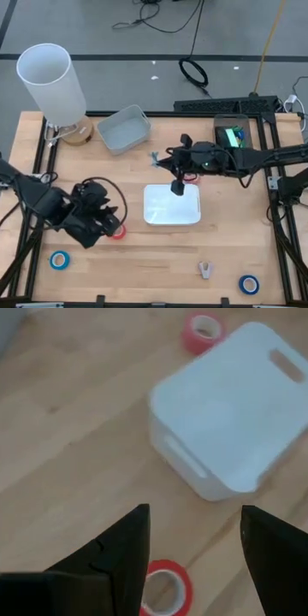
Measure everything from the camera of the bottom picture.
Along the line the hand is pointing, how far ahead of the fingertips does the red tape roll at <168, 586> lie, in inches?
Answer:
About 5.1 inches along the axis.
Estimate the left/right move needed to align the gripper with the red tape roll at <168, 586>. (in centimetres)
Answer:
Probably 1.1 centimetres left.
